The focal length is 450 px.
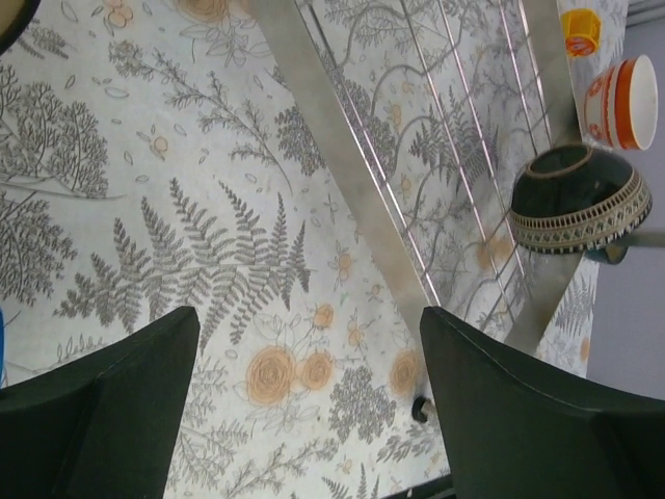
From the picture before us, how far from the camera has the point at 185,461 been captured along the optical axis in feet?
0.836

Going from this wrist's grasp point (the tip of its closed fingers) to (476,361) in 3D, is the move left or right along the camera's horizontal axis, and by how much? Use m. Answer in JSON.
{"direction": "right", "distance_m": 0.039}

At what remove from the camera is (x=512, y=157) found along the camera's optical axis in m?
0.510

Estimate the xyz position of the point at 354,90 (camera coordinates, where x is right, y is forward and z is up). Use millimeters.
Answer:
(16, 334, 118)

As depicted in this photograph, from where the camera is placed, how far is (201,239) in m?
0.254

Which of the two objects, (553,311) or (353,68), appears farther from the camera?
(553,311)

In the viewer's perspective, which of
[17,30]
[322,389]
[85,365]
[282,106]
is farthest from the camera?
[322,389]

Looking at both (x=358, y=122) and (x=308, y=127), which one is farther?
(x=358, y=122)

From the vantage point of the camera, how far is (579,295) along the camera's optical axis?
26.73 inches

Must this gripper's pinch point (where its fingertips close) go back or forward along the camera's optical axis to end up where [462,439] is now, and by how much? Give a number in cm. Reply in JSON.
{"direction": "back", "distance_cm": 4.1}

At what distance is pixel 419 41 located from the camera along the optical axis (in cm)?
38.2

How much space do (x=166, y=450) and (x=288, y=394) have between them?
7.75 inches

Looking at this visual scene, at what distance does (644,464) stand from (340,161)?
0.289 m

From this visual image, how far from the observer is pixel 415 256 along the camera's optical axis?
39.5cm

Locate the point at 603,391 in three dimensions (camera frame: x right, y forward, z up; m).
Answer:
(0.047, 0.079, -0.025)

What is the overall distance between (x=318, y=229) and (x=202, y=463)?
16.6 cm

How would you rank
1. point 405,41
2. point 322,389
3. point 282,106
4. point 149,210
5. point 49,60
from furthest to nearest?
1. point 405,41
2. point 322,389
3. point 282,106
4. point 149,210
5. point 49,60

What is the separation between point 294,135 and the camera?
29.7cm

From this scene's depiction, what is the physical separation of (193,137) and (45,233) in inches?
3.60

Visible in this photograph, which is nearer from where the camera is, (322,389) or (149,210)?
(149,210)

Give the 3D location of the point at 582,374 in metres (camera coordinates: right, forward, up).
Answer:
(0.396, 0.714, -0.199)

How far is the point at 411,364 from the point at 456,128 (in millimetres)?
224

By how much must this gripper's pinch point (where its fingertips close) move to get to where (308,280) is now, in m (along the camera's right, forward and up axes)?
(-0.010, 0.162, -0.001)

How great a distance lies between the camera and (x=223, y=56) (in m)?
0.258

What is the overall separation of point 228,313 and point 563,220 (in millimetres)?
276

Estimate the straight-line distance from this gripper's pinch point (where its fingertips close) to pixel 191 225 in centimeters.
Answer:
12.9

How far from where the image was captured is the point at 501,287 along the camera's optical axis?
509mm
